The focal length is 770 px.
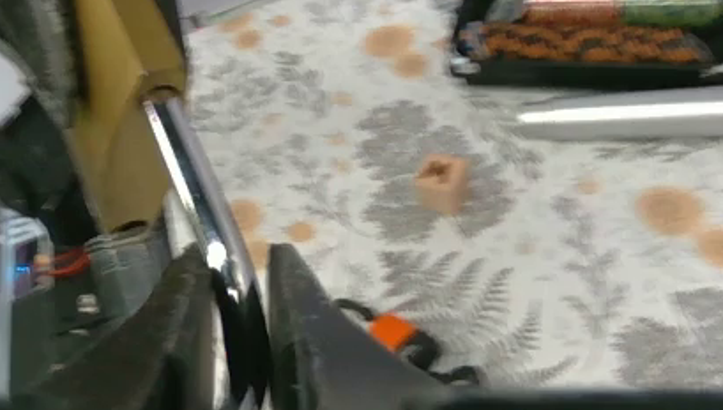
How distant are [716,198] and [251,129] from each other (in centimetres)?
35.0

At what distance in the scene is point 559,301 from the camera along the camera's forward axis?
50.9 centimetres

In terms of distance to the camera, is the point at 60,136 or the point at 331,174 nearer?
the point at 60,136

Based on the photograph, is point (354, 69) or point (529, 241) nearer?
point (529, 241)

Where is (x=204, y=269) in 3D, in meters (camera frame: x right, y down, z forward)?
(-0.026, 0.010, 0.123)

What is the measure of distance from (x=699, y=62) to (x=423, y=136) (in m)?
0.20

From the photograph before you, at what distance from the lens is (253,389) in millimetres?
127

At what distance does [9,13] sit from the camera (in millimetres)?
166

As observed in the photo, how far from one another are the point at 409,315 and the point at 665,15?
29.8 centimetres

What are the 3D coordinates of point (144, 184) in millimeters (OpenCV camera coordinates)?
(-46, -4, 157)

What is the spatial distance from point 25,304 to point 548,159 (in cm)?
41.5

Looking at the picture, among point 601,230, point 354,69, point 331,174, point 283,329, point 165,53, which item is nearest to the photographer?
point 283,329

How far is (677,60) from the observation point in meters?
0.57

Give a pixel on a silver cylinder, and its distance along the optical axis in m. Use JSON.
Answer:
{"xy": [709, 110], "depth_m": 0.541}

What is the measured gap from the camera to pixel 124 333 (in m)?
0.10

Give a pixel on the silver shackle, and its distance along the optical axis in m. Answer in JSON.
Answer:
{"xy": [197, 189], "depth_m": 0.135}

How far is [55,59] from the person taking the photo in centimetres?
15.0

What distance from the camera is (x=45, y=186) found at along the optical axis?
0.51 metres

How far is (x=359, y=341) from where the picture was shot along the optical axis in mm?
96
